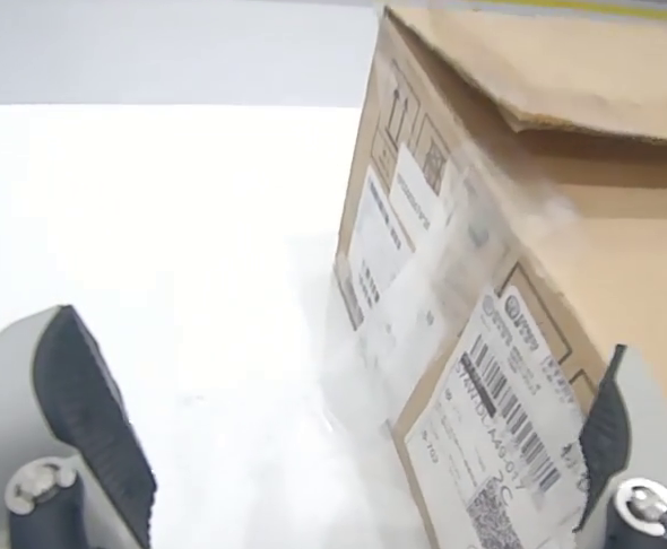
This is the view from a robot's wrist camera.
How far from the camera would you say the surface at (x=216, y=155) is (cm)? Roughly is fine. Reply in plain English.
=> About 41 cm.
Which sits closer to the camera, the surface at (x=139, y=85) or the surface at (x=20, y=154), in this frame? Reply in plain English.
=> I'd say the surface at (x=20, y=154).
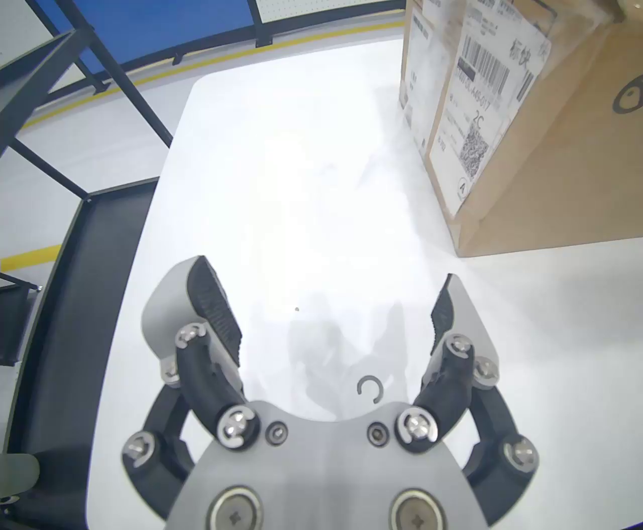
How far from the camera would you say the surface at (x=330, y=381) is (cm)? Roughly is fine. Reply in plain English.
=> About 17 cm.
Which sits closer to the camera, the surface at (x=167, y=449) or the surface at (x=104, y=265), in this frame? Reply in plain English.
=> I'd say the surface at (x=167, y=449).
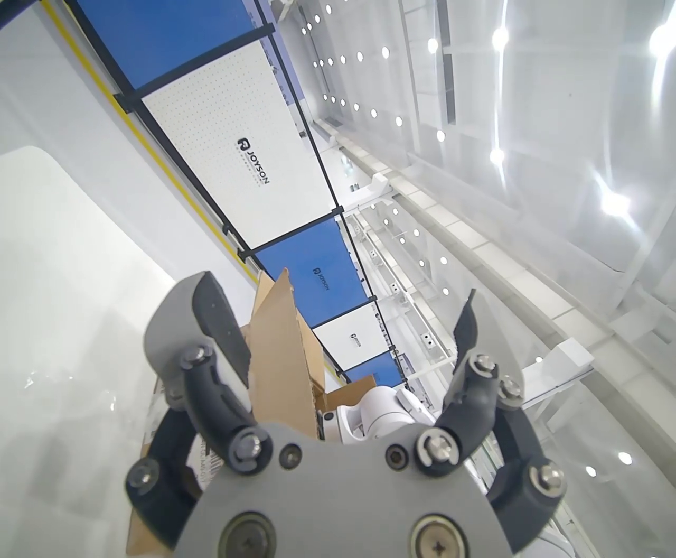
How far from the camera would you say the surface at (x=523, y=93) is (cm)? Roughly is fine. Reply in plain English.
=> About 397 cm.
Which sits closer to the camera, the surface at (x=414, y=188) or the surface at (x=600, y=258), in this frame? Reply in plain English.
=> I'd say the surface at (x=600, y=258).
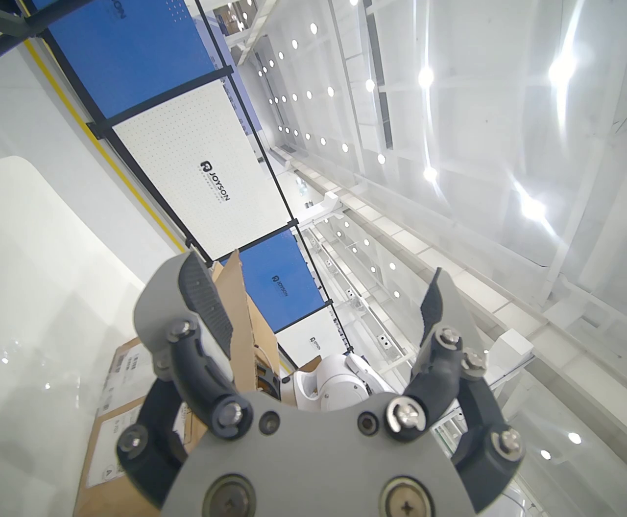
How far from the camera would you say the surface at (x=399, y=266) is (cm)? Roughly is fine. Reply in plain English.
=> About 687 cm.
Which sits closer to the camera, the surface at (x=532, y=382) or the surface at (x=467, y=49), in this frame? Reply in plain English.
=> I'd say the surface at (x=467, y=49).
